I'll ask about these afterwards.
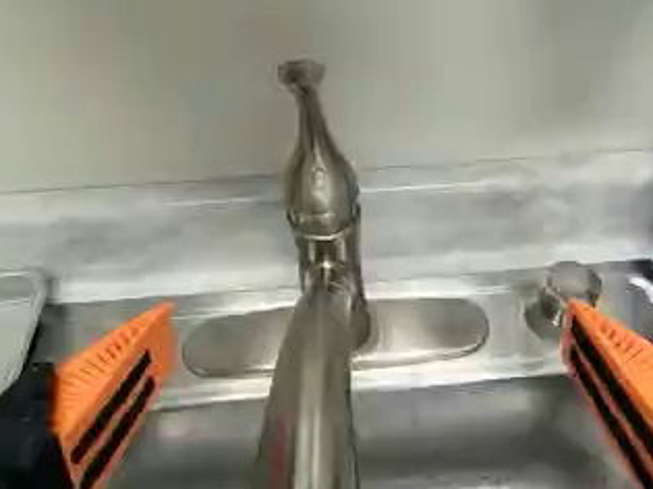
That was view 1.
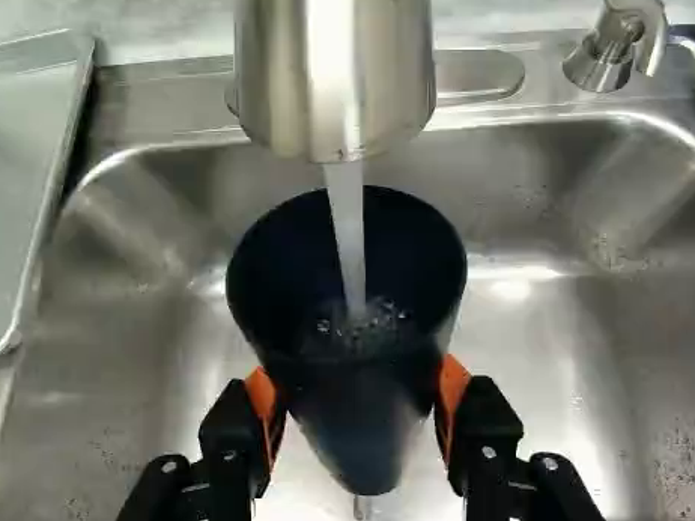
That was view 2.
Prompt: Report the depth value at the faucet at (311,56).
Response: approximately 3.2 in

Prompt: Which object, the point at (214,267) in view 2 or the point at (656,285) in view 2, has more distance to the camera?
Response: the point at (214,267) in view 2

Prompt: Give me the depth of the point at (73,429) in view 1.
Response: approximately 5.2 in

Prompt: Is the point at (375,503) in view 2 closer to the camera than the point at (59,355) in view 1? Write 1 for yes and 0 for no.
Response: 1

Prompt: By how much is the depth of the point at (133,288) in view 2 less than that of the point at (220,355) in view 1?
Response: 2.9 in

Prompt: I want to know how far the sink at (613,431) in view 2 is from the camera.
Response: approximately 13.9 in

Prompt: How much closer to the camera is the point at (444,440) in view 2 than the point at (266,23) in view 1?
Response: 7.3 in

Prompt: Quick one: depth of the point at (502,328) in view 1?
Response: approximately 17.0 in

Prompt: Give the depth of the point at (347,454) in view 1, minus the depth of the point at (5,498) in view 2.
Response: -1.4 in

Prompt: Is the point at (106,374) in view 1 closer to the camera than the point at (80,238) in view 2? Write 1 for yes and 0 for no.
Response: 1

